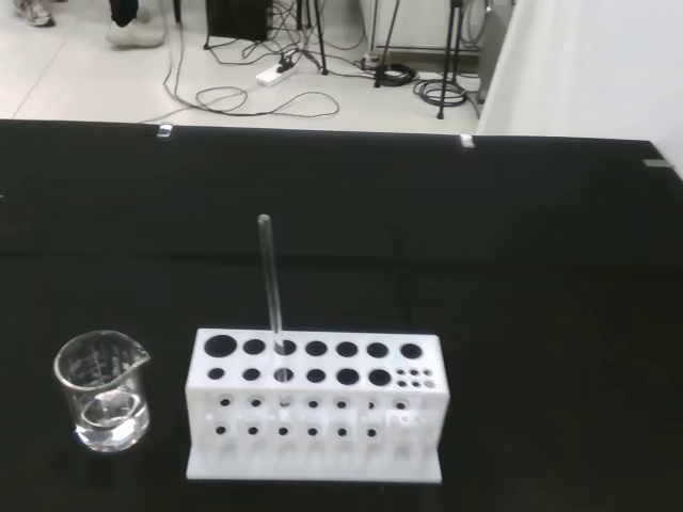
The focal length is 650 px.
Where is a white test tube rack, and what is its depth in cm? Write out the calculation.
Position in the image: (316, 411)
Edge pixels: (186, 384), (448, 389)
Size in the image = sqrt((448 - 186)**2 + (389 - 384)**2) = 262 px
True size ~ 22.7 cm
Depth = focal length * true size / size in the image = 650 * 22.7 / 262 = 56.3 cm
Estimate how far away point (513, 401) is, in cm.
68.0
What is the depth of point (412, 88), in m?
2.98
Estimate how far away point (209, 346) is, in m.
0.60
